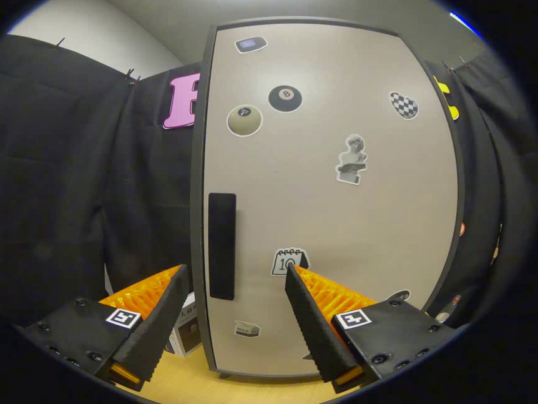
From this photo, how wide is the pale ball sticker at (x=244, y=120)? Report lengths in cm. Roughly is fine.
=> 4 cm.
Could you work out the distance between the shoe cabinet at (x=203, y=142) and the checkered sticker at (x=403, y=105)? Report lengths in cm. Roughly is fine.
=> 28 cm.
